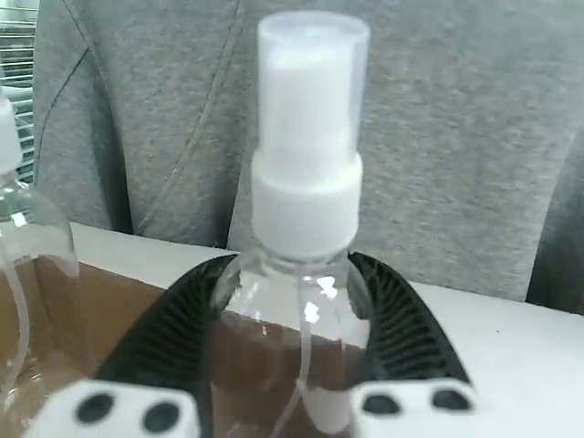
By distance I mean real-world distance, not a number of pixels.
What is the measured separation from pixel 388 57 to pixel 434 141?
0.163 feet

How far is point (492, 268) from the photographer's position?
0.242 m

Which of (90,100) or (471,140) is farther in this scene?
(90,100)

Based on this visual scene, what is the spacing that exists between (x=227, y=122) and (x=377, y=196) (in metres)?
0.110

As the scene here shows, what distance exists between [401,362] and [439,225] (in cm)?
16.5

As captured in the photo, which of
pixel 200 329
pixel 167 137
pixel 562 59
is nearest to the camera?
pixel 200 329

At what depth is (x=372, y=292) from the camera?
109 millimetres

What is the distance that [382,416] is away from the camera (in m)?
0.072

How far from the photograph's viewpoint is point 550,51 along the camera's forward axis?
0.185 meters

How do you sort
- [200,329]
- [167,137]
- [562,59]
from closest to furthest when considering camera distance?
[200,329] → [562,59] → [167,137]

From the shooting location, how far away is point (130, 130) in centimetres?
29.4

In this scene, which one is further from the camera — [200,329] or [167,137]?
[167,137]

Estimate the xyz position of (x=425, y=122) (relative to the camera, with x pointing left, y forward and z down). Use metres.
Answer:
(-0.065, 0.214, -0.050)

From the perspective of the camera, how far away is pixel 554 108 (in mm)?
193

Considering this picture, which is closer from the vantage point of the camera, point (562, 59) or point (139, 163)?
point (562, 59)

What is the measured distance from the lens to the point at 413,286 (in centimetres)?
26.0

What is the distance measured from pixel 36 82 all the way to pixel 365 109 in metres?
0.257

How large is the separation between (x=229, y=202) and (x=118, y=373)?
23.0 cm

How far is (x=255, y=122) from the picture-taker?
24.3cm

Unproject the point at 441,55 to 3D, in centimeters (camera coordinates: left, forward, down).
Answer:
(-6.7, 19.9, -7.9)

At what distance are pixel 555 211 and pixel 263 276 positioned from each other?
0.683 feet

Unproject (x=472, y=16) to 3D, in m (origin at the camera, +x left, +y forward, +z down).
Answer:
(-0.078, 0.190, -0.093)

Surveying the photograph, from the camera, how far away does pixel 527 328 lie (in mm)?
233
